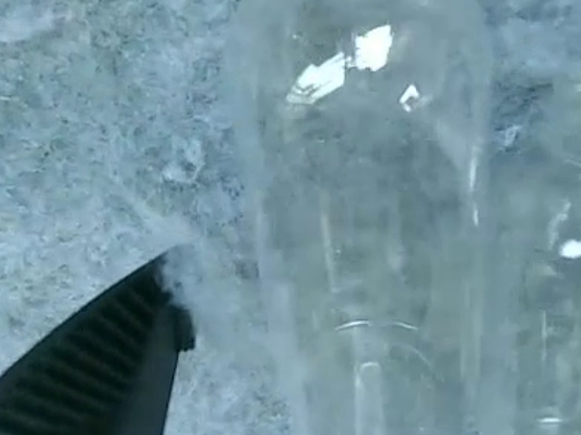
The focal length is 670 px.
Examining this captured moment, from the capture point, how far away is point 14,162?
0.454 feet

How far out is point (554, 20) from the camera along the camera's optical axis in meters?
0.127

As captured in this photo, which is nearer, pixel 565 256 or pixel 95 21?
pixel 95 21

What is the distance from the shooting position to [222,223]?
0.150m

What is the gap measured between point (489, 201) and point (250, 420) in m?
0.092

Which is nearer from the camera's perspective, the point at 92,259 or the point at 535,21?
the point at 535,21

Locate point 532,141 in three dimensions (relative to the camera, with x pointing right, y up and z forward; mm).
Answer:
(49, 16, 141)

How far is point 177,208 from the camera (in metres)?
0.147

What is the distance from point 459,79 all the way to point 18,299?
0.371ft

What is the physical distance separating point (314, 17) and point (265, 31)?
0.42 inches

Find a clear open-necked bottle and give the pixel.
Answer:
(367, 183)

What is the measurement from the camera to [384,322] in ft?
0.491

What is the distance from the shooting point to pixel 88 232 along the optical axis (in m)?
0.150

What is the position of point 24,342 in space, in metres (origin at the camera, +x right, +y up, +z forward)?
(-0.068, -0.032, 0.169)

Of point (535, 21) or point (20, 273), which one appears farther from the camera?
point (20, 273)

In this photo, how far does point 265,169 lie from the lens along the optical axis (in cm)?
13.4

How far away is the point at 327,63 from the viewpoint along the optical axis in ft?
0.380
